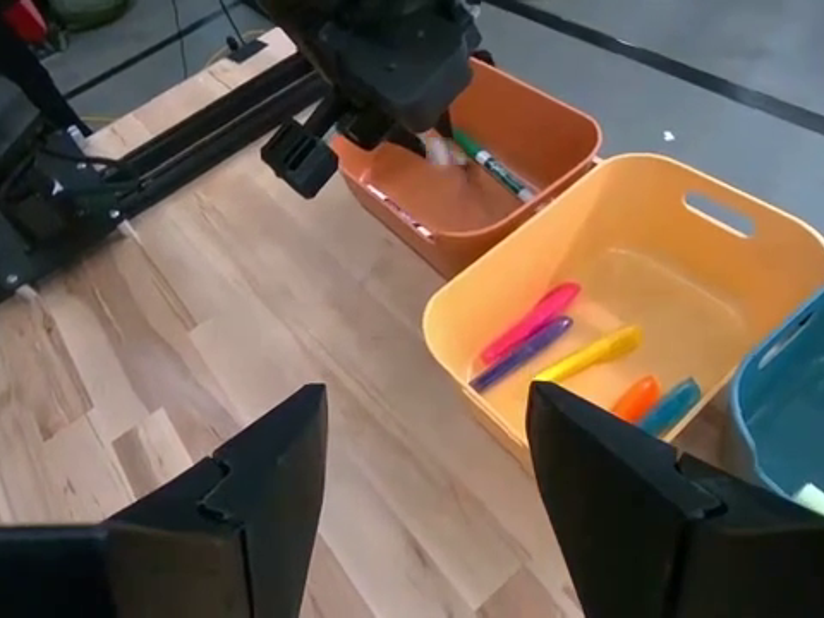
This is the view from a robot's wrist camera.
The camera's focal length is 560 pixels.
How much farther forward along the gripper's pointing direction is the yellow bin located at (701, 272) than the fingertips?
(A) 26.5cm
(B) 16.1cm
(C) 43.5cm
(A)

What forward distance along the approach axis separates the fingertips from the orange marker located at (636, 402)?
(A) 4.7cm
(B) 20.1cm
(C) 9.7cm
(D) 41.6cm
(B)

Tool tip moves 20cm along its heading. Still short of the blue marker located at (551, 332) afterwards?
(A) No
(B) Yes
(B)

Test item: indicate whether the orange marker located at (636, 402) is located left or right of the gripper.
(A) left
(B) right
(B)

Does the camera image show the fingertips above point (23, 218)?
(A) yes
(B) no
(B)

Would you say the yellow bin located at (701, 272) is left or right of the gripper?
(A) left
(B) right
(B)

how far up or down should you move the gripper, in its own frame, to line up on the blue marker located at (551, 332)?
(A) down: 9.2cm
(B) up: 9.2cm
(A)

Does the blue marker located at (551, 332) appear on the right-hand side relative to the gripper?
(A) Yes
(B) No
(A)

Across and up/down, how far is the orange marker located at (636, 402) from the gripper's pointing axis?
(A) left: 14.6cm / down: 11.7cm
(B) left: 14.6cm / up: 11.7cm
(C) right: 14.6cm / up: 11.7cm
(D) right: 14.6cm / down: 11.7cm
(D)

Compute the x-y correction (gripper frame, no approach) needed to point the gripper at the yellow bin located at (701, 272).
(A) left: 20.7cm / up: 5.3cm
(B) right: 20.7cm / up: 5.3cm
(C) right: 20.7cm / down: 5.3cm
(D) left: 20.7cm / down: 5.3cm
(C)

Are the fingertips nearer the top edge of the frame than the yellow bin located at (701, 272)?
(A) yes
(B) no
(B)

